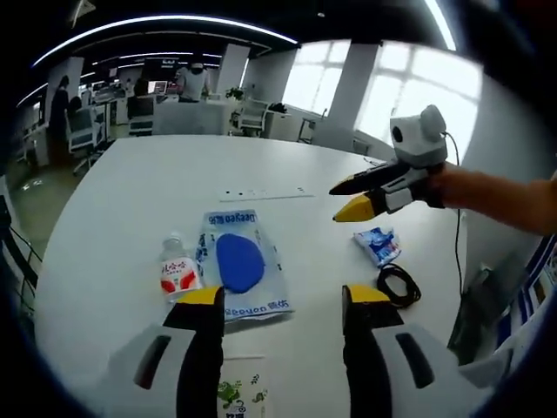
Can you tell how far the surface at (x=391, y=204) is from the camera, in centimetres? About 18.5 centimetres from the camera.
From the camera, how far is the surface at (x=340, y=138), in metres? Its depth is about 1.676 metres.
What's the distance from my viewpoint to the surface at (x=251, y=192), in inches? It's roughly 18.6 inches from the lens.
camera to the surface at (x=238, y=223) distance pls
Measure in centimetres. Estimated at 33.4 centimetres.
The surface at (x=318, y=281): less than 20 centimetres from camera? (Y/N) N
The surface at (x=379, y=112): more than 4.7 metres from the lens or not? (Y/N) N
